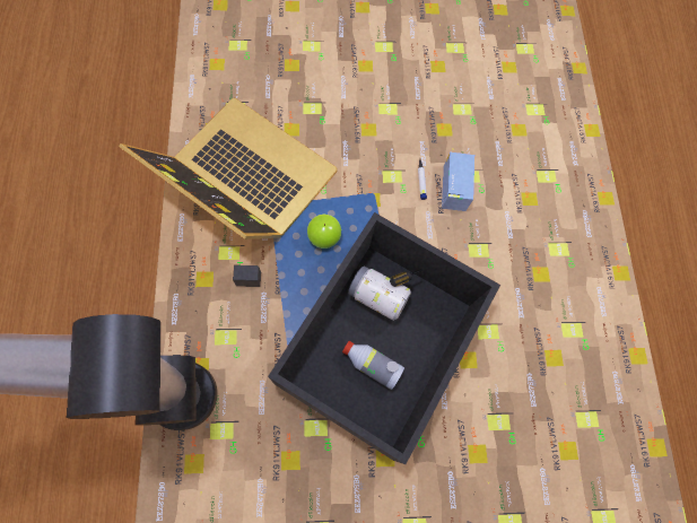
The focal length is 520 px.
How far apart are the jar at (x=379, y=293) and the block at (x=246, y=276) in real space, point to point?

Around 0.30 m, point to point.

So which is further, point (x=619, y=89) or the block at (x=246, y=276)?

Point (x=619, y=89) is the farther one.

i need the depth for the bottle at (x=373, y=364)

1.11 m.

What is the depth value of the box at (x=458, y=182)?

The camera is 1.25 m from the box at (x=458, y=182).

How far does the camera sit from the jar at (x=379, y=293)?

Its depth is about 1.13 m.

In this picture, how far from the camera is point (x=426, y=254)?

It's roughly 1.11 m from the lens.

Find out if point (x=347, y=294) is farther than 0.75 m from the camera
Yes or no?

Yes.

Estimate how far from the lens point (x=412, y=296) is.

It's roughly 1.22 m from the lens.

